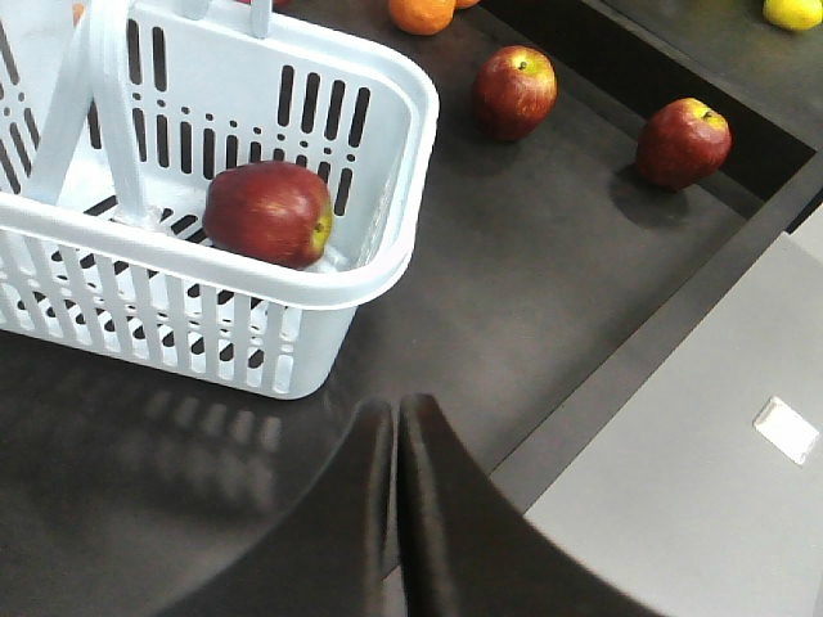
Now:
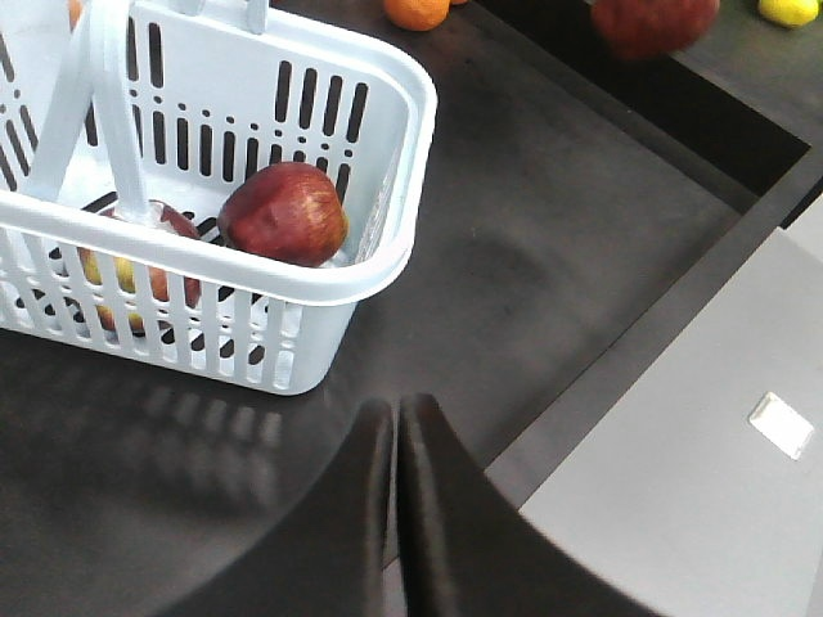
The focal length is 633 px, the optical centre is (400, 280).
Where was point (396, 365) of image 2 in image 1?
[398, 369]
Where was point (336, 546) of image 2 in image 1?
on the gripper
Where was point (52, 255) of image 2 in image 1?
[53, 257]
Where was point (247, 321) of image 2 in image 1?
[247, 325]
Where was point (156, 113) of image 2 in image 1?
[159, 117]
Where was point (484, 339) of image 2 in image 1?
[486, 344]
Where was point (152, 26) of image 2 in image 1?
[156, 30]
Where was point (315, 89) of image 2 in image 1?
[318, 93]
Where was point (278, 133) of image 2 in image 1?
[280, 137]
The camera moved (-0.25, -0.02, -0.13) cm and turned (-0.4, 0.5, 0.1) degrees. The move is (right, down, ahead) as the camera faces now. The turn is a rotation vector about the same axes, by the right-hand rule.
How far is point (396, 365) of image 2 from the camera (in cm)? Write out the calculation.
Same point in image 1: (398, 369)
Lens distortion: small
Without the rotation = (398, 369) rotated by (0.4, -0.5, -0.1) degrees = (393, 365)
Parallax in x = 393 - 396 = -3 px, too small to triangulate
Estimated depth ~ 42.7 cm
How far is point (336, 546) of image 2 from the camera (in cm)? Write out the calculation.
Same point in image 1: it moves with the camera, so can't triangulate
Estimated depth ~ 7.0 cm
